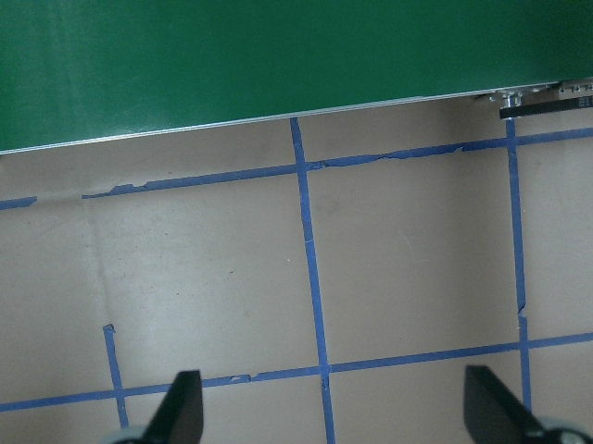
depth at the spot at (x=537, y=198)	0.494 m
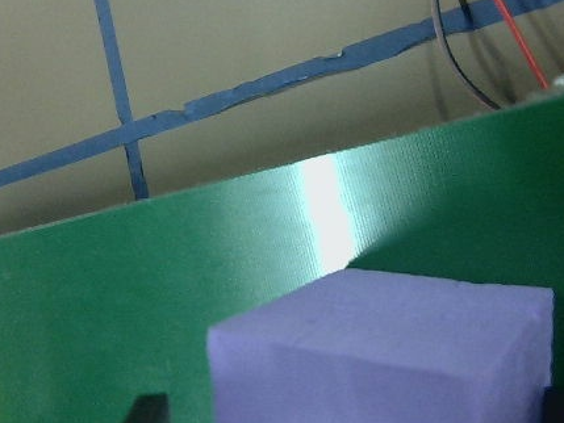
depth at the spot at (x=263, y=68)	0.265 m
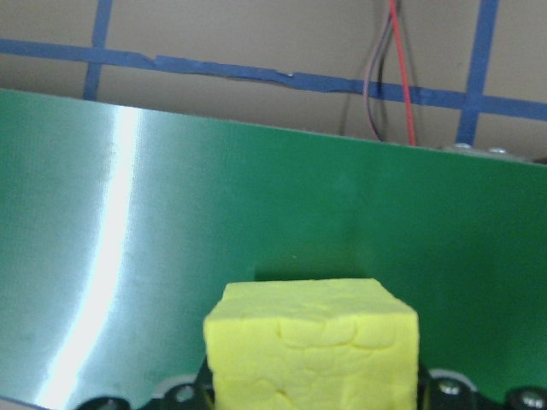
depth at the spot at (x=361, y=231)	0.170 m
